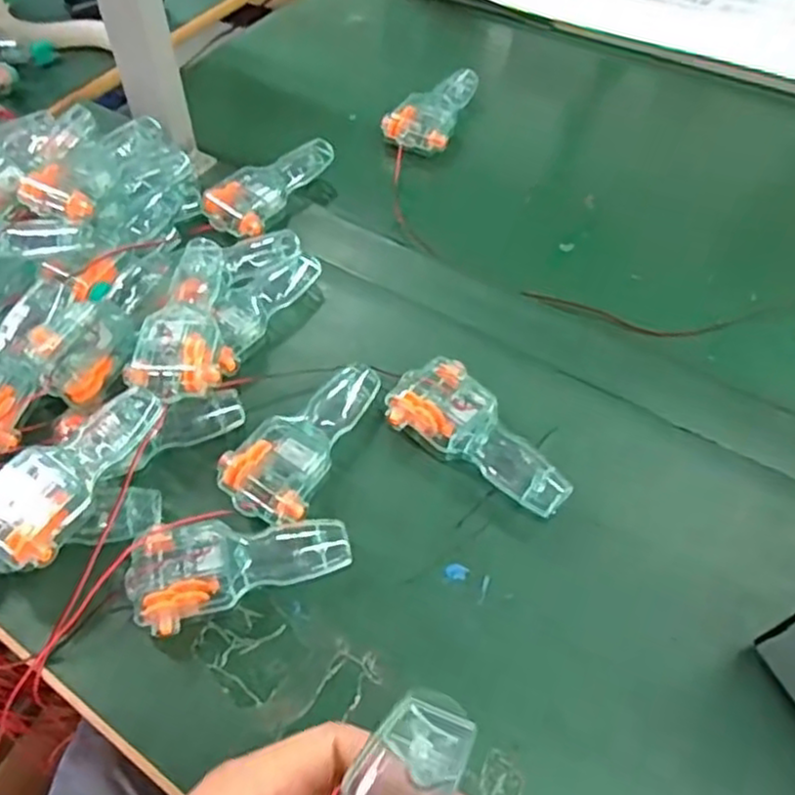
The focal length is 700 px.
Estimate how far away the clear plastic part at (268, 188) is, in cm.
59.5
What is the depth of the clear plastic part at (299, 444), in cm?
45.4
